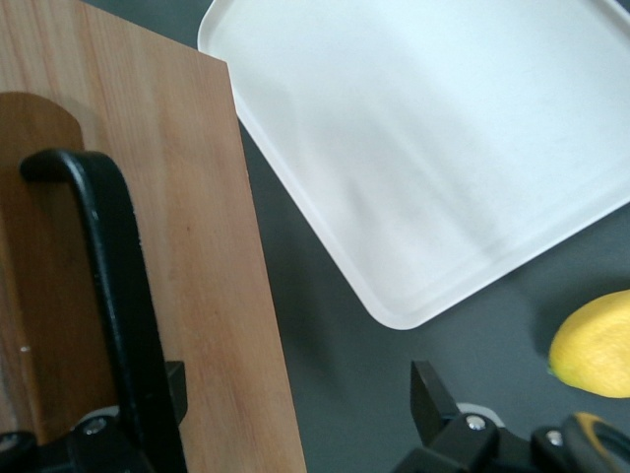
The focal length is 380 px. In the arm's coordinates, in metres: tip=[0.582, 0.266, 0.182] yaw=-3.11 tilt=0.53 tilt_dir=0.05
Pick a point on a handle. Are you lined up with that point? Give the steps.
Handle: pixel (109, 276)
Where the gripper would land: (427, 269)
Error right in the picture: about -0.016 m
Error up in the picture: about 0.051 m
Picture right, in the arm's axes = (cos(yaw), sin(yaw)) = (cos(-3.11), sin(-3.11)) = (-1.000, -0.032)
Picture up, in the arm's axes = (-sin(yaw), cos(yaw)) = (0.032, -1.000)
Move = error right * picture right + error up * picture up = -0.016 * (-1.000, -0.032) + 0.051 * (0.032, -1.000) = (0.018, -0.050) m
Target = tip + move = (0.582, 0.266) + (0.018, -0.050) = (0.600, 0.216) m
Distance to move = sqrt(0.018^2 + (-0.050)^2) = 0.053 m
Lined up (within 0.02 m)? 0.053 >= 0.02, so no
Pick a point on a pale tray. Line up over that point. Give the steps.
Pale tray: pixel (433, 149)
Where the gripper would land: (427, 269)
Error right in the picture: about 0.004 m
Error up in the picture: about 0.100 m
Picture right, in the arm's axes = (cos(yaw), sin(yaw)) = (cos(-3.11), sin(-3.11)) = (-1.000, -0.032)
Picture up, in the arm's axes = (-sin(yaw), cos(yaw)) = (0.032, -1.000)
Move = error right * picture right + error up * picture up = 0.004 * (-1.000, -0.032) + 0.100 * (0.032, -1.000) = (-0.001, -0.100) m
Target = tip + move = (0.582, 0.266) + (-0.001, -0.100) = (0.581, 0.166) m
Distance to move = sqrt((-0.001)^2 + (-0.100)^2) = 0.100 m
Already lined up (within 0.02 m)? 0.100 >= 0.02, so no
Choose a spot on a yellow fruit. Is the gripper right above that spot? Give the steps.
Yellow fruit: pixel (596, 344)
Where the gripper would land: (427, 269)
Error right in the picture: about 0.117 m
Error up in the picture: about -0.030 m
Picture right, in the arm's axes = (cos(yaw), sin(yaw)) = (cos(-3.11), sin(-3.11)) = (-1.000, -0.032)
Picture up, in the arm's axes = (-sin(yaw), cos(yaw)) = (0.032, -1.000)
Move = error right * picture right + error up * picture up = 0.117 * (-1.000, -0.032) + (-0.030) * (0.032, -1.000) = (-0.118, 0.026) m
Target = tip + move = (0.582, 0.266) + (-0.118, 0.026) = (0.464, 0.292) m
Distance to move = sqrt((-0.118)^2 + 0.026^2) = 0.121 m
Lined up (within 0.02 m)? 0.121 >= 0.02, so no
